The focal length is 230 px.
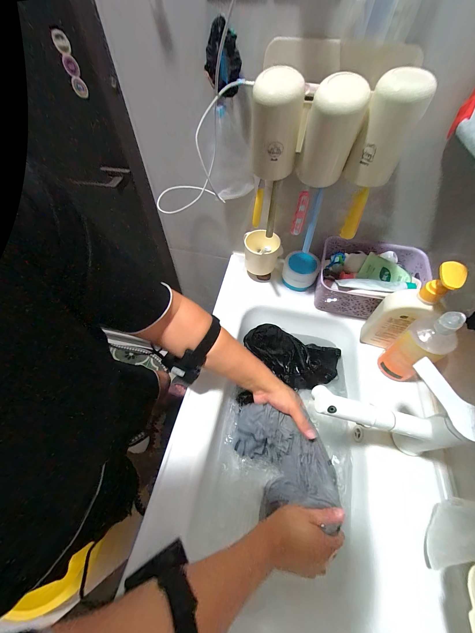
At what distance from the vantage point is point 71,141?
0.519 m

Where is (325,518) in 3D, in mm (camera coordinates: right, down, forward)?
(122, 280, 318)

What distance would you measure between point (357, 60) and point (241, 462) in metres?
0.625

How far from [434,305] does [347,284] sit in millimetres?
158

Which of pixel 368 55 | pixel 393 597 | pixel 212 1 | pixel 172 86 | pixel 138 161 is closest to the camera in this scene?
pixel 368 55

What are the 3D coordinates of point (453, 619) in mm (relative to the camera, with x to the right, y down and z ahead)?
(286, 401, 304)

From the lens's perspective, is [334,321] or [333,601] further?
[334,321]

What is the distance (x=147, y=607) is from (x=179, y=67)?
69.9 centimetres

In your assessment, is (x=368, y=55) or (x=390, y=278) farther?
(x=390, y=278)

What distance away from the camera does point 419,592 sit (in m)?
0.324

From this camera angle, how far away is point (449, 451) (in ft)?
1.290

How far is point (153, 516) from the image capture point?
35.6 cm

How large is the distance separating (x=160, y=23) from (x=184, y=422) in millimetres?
656

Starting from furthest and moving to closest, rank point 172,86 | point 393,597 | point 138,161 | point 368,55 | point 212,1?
point 138,161, point 172,86, point 393,597, point 212,1, point 368,55

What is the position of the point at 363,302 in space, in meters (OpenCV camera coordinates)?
(0.278, -0.031, 0.509)

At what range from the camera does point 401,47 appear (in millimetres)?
293

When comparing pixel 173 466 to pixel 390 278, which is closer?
pixel 173 466

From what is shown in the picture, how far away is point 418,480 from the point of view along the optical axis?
0.391 m

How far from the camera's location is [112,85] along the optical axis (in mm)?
418

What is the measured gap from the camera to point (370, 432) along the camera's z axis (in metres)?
0.449

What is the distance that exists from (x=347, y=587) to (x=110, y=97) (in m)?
0.923

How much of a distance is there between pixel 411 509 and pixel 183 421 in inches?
16.27

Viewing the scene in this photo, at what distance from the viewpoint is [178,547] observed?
29.1 cm
